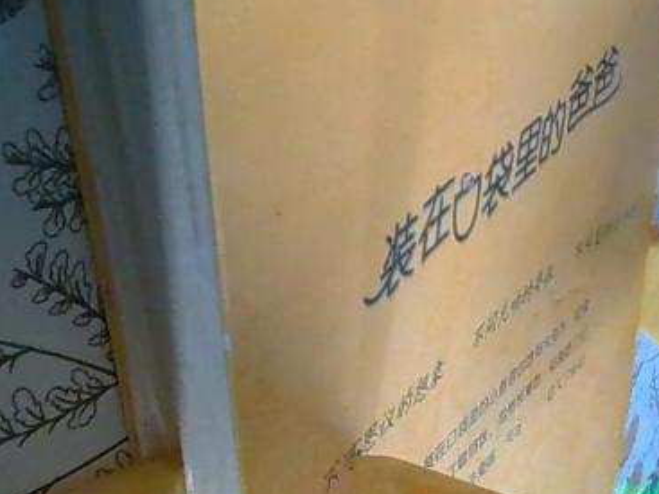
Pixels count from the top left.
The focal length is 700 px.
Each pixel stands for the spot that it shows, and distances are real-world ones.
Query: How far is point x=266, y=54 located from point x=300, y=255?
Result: 21 mm
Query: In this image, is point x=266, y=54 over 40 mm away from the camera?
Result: Yes
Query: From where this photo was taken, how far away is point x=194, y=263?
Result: 66 mm
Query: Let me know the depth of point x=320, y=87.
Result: 70 mm
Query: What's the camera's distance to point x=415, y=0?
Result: 80 mm
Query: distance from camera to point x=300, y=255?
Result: 74 mm
